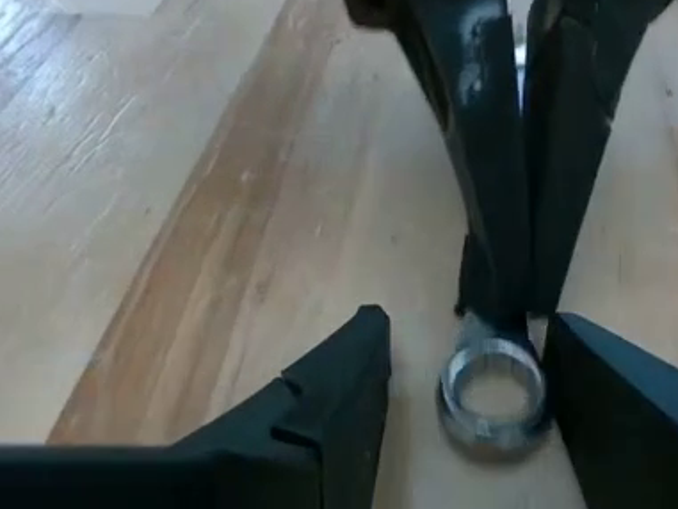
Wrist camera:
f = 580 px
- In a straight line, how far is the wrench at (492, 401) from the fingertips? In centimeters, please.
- 1.2 centimeters
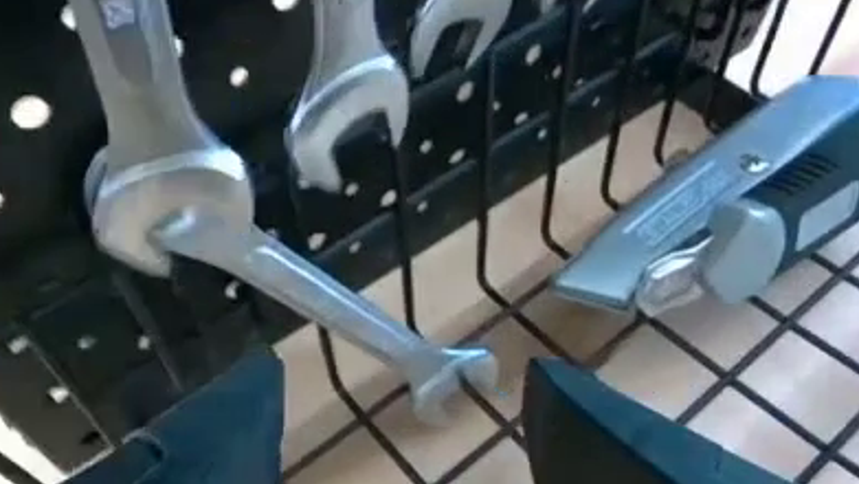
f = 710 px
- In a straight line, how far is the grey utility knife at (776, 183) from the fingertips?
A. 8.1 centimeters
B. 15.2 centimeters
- B.
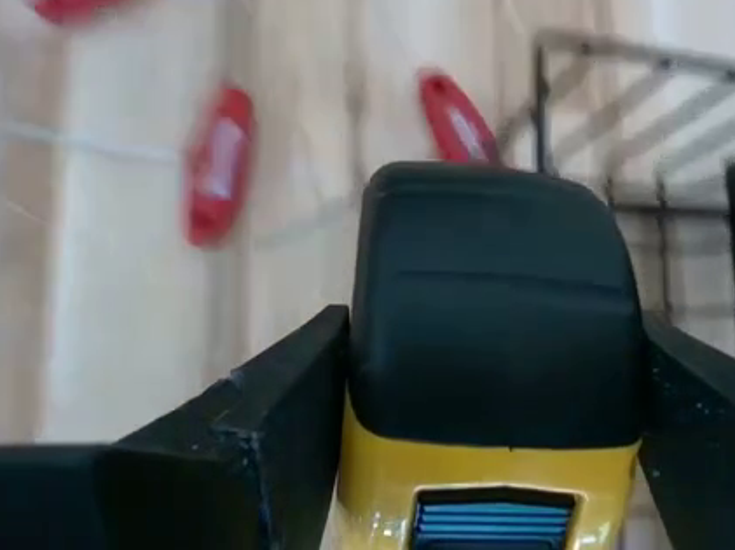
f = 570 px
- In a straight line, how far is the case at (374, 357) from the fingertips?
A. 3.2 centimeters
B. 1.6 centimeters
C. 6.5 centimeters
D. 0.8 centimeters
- A.
